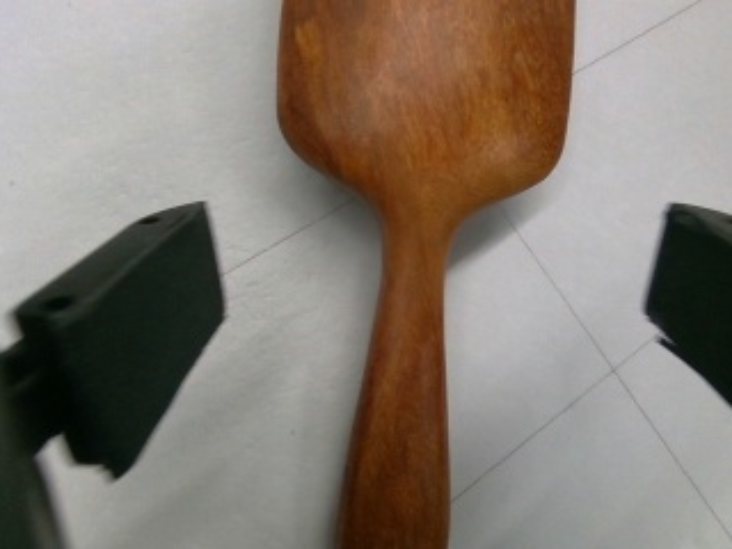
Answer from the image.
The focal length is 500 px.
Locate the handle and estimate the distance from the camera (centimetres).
(401, 387), 12.2 centimetres
